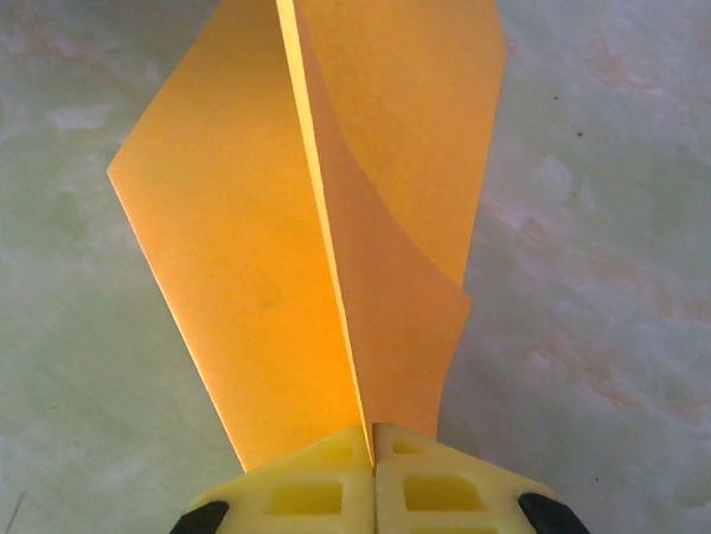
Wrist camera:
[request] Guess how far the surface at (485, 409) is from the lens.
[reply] Close to 11.9 cm.
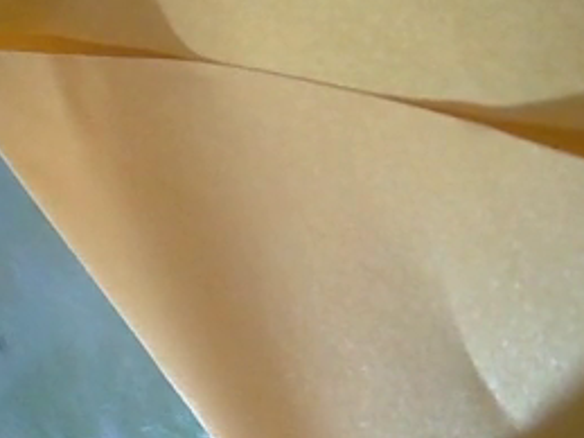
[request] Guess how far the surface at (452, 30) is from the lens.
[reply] Close to 6.1 cm.
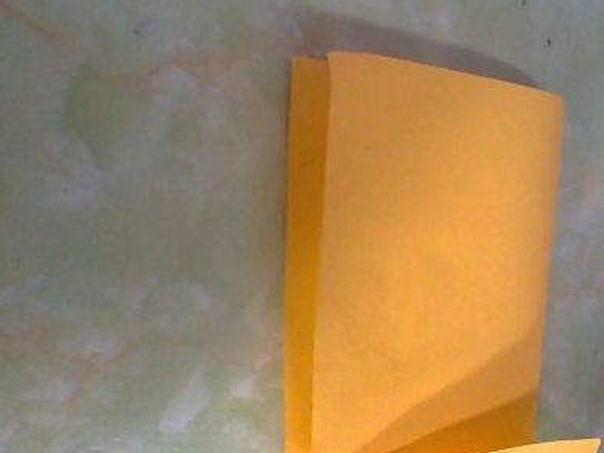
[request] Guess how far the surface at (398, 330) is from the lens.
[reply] Close to 16.0 cm.
